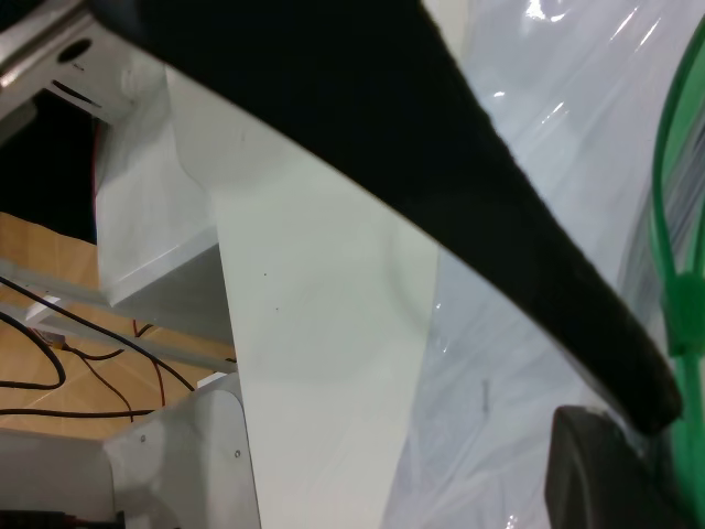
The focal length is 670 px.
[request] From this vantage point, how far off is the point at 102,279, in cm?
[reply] roughly 107.9 centimeters
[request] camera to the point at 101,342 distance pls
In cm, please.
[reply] roughly 109.4 centimeters
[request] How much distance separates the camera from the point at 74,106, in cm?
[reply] roughly 120.1 centimeters
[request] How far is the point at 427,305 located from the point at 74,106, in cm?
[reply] roughly 105.8 centimeters
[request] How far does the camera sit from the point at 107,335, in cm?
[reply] roughly 108.6 centimeters
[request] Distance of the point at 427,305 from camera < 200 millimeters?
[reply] nope
